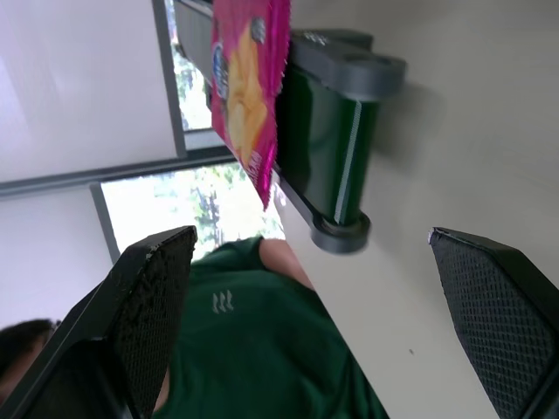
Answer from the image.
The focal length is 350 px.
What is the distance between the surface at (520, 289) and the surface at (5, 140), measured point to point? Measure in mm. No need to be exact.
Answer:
1051 mm.
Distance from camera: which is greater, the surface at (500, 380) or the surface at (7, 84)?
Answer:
The surface at (7, 84).
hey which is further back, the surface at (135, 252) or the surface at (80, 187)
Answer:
The surface at (80, 187).
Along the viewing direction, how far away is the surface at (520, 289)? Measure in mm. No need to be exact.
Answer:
66 mm.
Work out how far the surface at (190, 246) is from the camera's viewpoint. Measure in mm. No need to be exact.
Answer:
97 mm.
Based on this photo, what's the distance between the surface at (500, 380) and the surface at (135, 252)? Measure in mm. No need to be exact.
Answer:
81 mm.
